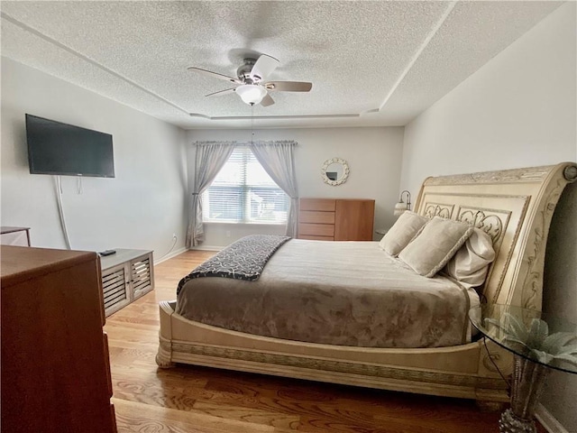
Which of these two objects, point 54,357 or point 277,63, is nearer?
point 54,357

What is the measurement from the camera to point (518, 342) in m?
1.08

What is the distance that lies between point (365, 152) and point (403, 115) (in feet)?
2.97

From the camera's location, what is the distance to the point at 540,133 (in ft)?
5.12

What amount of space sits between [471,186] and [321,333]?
66.4 inches

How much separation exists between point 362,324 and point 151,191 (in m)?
3.80

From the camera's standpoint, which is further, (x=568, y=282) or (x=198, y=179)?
(x=198, y=179)

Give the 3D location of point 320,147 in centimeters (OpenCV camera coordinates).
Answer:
(59, -126, 459)

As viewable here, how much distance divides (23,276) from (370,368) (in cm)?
170

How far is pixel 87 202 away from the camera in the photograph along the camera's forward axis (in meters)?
2.94

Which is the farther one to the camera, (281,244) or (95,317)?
(281,244)

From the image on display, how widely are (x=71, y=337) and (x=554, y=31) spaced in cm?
273

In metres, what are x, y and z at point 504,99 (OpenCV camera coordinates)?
(1.62, -0.88, 1.89)

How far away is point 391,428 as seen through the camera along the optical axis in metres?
1.39

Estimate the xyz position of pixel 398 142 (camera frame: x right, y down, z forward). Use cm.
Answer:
(193, -128, 438)

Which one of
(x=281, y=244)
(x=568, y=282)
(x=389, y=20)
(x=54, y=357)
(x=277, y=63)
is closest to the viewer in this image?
(x=54, y=357)

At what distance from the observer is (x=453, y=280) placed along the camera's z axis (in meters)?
1.71

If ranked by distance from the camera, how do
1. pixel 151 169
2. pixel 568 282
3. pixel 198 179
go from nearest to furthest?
pixel 568 282
pixel 151 169
pixel 198 179

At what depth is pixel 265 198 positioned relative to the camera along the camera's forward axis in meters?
4.93

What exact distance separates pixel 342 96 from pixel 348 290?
2386mm

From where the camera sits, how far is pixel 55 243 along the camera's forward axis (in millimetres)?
2617

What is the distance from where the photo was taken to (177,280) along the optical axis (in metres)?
3.52

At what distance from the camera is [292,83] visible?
84.7 inches
